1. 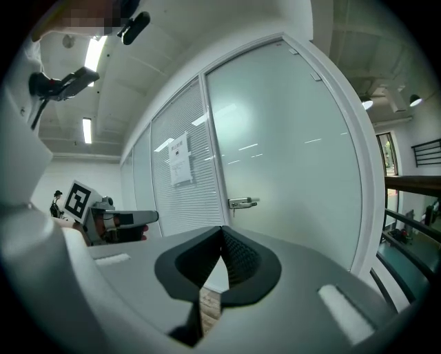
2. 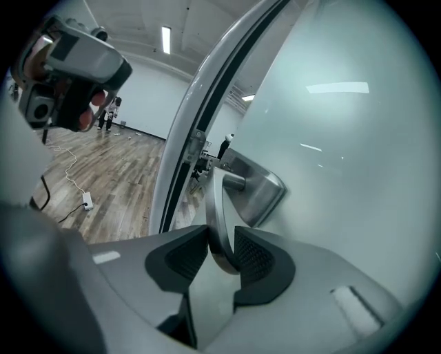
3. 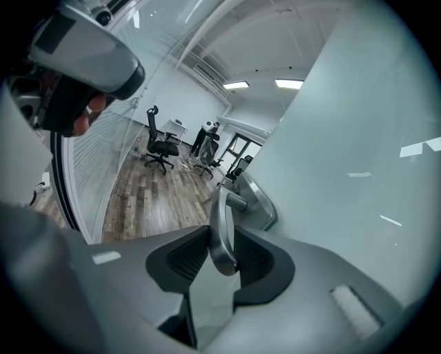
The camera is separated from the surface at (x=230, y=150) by 432.7 cm.
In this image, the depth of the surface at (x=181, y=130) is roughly 388.6 cm.
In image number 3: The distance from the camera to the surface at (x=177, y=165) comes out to 246.4 cm.
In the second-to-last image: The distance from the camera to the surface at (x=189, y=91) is 16.7 cm.
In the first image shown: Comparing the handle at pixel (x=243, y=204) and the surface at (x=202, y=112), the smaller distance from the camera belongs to the handle at pixel (x=243, y=204).
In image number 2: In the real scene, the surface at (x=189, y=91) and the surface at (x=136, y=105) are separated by 458.7 cm, point to point.
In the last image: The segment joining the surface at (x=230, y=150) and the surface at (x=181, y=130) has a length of 221.6 cm.
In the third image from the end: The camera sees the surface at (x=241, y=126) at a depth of 69.9 cm.
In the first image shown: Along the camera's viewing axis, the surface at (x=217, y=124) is 79.8 cm out.
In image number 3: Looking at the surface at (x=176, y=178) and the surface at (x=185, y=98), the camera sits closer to the surface at (x=176, y=178).
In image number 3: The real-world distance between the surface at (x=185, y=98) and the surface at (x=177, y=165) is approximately 288.2 cm.
